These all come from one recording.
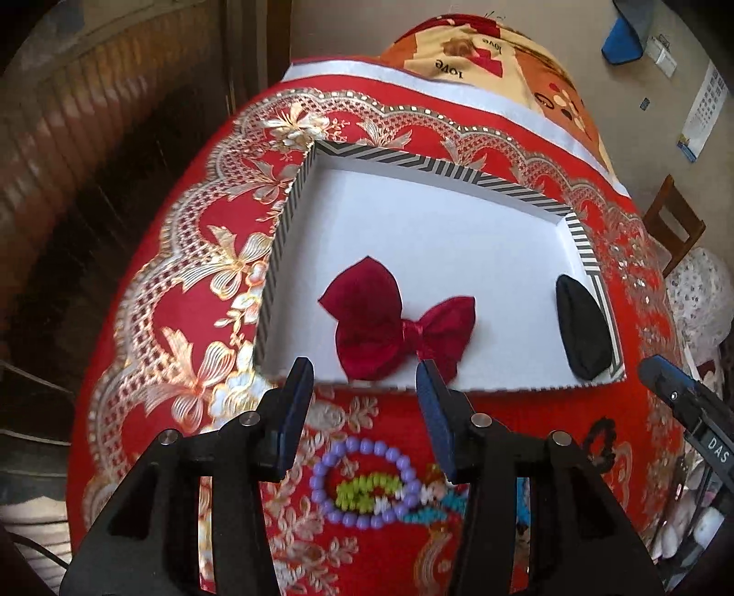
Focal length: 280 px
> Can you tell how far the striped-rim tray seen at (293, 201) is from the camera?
About 0.214 m
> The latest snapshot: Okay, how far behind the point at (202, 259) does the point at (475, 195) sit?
About 0.080 m
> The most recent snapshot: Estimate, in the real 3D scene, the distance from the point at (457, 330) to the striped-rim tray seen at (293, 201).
About 0.160 m
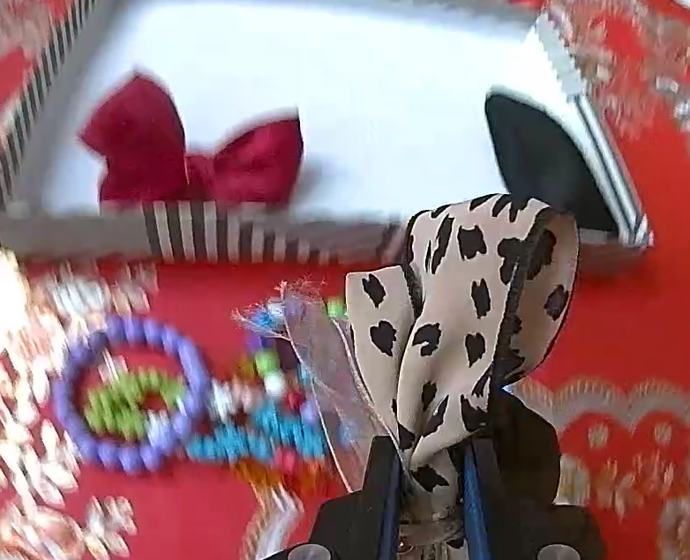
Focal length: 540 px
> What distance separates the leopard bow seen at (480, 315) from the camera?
About 0.104 m
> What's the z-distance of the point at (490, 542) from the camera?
About 0.077 m
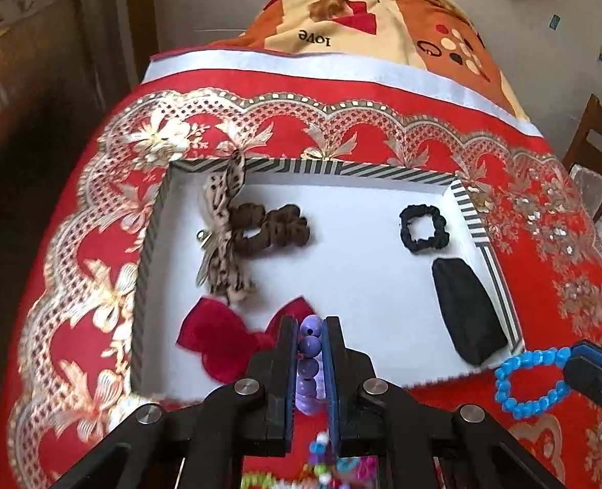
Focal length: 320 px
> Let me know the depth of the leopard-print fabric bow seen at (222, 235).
About 0.272 m
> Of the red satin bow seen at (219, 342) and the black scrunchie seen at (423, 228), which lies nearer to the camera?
The red satin bow
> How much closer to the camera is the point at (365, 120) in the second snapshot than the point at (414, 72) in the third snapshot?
0.106 m
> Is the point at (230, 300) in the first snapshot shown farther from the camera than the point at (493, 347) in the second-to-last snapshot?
Yes
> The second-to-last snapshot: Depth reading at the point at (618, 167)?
About 0.286 m
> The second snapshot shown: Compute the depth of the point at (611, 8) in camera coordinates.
About 0.447 m
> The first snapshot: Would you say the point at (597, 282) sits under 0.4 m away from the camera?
Yes
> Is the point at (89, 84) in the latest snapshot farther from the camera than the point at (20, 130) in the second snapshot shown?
Yes
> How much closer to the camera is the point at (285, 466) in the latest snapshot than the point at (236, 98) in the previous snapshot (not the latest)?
0.109 m
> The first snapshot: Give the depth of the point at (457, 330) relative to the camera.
About 0.191 m
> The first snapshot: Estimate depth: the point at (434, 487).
About 0.151 m
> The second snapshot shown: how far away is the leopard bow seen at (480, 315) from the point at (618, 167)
About 0.236 m
